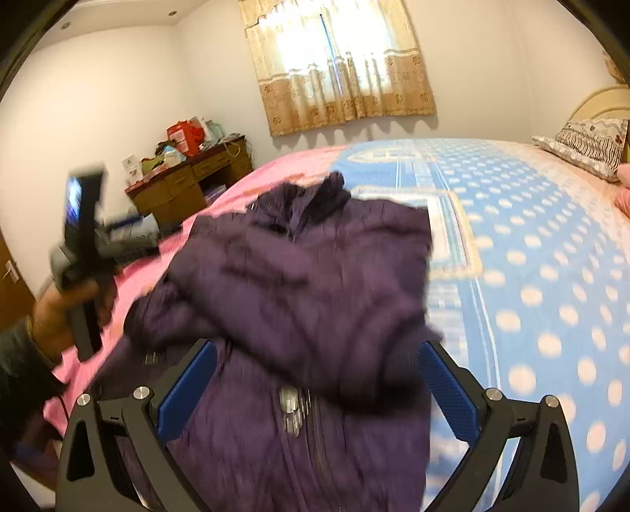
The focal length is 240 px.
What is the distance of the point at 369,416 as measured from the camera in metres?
0.14

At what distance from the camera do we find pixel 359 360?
0.15 meters

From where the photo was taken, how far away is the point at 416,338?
0.517 ft

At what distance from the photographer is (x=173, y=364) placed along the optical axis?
22.6 centimetres

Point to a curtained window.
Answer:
(339, 63)

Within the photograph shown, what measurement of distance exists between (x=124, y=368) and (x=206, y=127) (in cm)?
233.4

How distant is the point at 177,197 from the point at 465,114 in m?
2.23

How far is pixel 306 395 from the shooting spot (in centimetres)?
17.0

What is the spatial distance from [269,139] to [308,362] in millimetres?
2276

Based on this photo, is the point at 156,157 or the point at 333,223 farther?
the point at 156,157

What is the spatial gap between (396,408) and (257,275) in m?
0.17

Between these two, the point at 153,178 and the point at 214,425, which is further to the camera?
the point at 153,178

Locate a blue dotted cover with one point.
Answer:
[551, 276]

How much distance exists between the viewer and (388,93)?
1.43m

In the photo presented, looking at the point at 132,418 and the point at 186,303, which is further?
the point at 186,303

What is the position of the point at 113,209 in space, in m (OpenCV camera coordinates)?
(-1.578, -0.471, 1.352)

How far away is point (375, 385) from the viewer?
14.8 cm

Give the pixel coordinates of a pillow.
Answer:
[587, 146]

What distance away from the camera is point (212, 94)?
5.924 feet

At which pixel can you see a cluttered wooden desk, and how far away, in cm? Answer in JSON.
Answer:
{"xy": [185, 185], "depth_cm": 150.1}

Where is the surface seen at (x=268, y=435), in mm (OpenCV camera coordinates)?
(-36, 120, 147)
